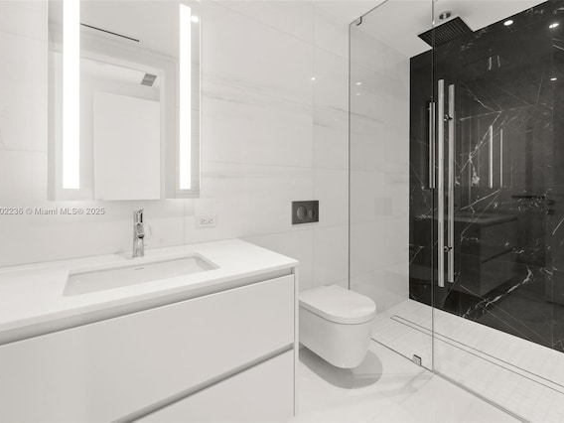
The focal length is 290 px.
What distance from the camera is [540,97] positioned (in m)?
1.83

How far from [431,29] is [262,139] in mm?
1363

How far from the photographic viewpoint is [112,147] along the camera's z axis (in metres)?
1.23

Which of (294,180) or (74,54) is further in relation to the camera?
(294,180)

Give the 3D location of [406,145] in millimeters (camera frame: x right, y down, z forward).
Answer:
(894, -471, 2003)

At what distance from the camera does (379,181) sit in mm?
2058

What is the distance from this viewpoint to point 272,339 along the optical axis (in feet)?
3.49

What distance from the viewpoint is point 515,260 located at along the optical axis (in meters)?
1.99

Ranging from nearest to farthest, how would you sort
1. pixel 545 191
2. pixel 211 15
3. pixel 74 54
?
pixel 74 54, pixel 211 15, pixel 545 191

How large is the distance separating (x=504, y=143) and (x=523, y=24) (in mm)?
787

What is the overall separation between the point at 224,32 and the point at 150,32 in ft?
1.26

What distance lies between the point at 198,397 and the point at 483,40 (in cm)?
280

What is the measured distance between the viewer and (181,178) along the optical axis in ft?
4.55

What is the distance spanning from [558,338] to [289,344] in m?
1.92

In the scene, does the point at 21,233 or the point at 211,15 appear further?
the point at 211,15

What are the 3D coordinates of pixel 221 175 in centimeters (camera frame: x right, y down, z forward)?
(-31, -19, 153)

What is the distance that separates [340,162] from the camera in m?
2.08

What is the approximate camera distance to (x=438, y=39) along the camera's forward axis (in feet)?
6.34

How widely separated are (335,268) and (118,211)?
4.65 ft

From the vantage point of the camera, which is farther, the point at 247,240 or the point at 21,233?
the point at 247,240

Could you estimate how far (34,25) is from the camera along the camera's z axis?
1.10 meters

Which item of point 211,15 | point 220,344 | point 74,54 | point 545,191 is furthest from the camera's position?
point 545,191

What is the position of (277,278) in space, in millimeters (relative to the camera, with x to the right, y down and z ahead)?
(-15, 254, 1084)
